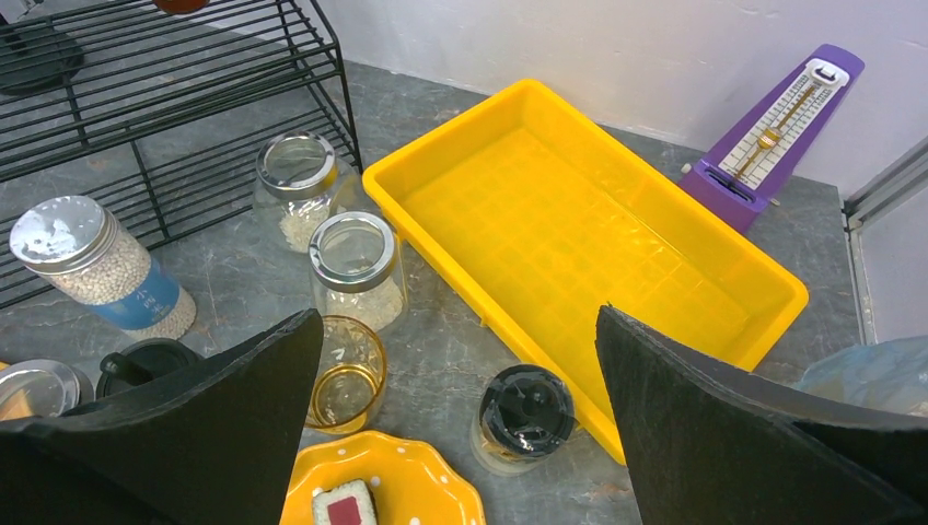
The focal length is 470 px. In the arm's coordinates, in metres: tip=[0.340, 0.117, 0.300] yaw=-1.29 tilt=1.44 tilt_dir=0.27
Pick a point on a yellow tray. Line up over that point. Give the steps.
Yellow tray: pixel (552, 226)
Going straight down, the gripper lands at: (439, 461)
Gap right in the picture ≈ 0.119 m
Gap up in the picture ≈ 0.244 m
Picture right, in the arm's axes = (cos(yaw), sin(yaw)) = (cos(-1.29), sin(-1.29)) = (0.277, -0.961)
Picture up, in the arm's axes = (-sin(yaw), cos(yaw)) = (0.961, 0.277)
Move = gap right × picture right + gap up × picture up = 0.119 × (0.277, -0.961) + 0.244 × (0.961, 0.277) = (0.267, -0.047) m
New position = tip + move = (0.340, 0.117) + (0.267, -0.047) = (0.607, 0.070) m
Length of the move = √(0.267² + (-0.047)²) = 0.271 m
Lined up to begin with (within 0.02 m)? 0.271 ≥ 0.02, so no
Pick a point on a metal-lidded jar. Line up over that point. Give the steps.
Metal-lidded jar: pixel (72, 243)
Going straight down, the gripper lands at: (439, 461)
Gap right in the picture ≈ -0.249 m
Gap up in the picture ≈ 0.112 m
Picture right, in the arm's axes = (cos(yaw), sin(yaw)) = (cos(-1.29), sin(-1.29)) = (0.277, -0.961)
Picture up, in the arm's axes = (-sin(yaw), cos(yaw)) = (0.961, 0.277)
Move = gap right × picture right + gap up × picture up = -0.249 × (0.277, -0.961) + 0.112 × (0.961, 0.277) = (0.039, 0.270) m
New position = tip + move = (0.340, 0.117) + (0.039, 0.270) = (0.379, 0.387) m
Length of the move = √(0.039² + 0.270²) = 0.273 m
Lined up to begin with (within 0.02 m)? 0.273 ≥ 0.02, so no
